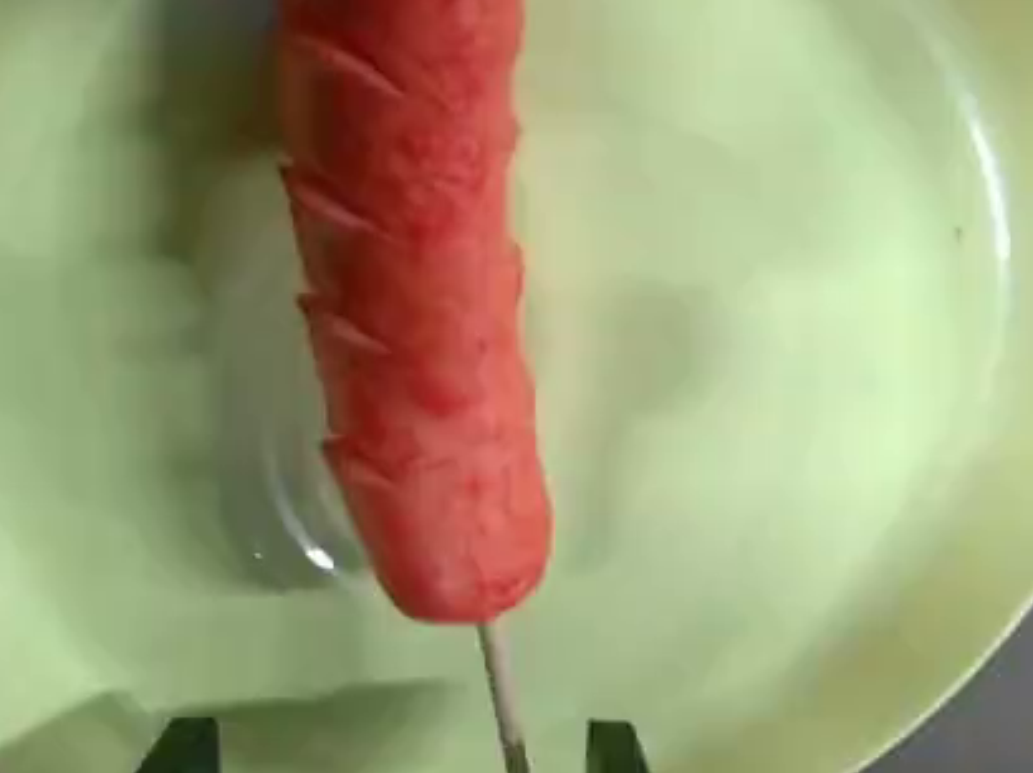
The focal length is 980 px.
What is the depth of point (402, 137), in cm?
10.2
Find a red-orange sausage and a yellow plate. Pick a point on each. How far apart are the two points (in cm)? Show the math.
Red-orange sausage: pixel (402, 205), depth ~ 10.5 cm
Yellow plate: pixel (859, 332), depth ~ 15.3 cm
Difference across the image ~ 6.9 cm
Depth difference = 15.3 - 10.5 = 4.8 cm
Distance = sqrt(difference across the image**2 + depth difference**2) = sqrt(6.9**2 + 4.8**2) = 8.4 cm
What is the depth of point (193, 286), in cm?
13.4
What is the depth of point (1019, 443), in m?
0.16
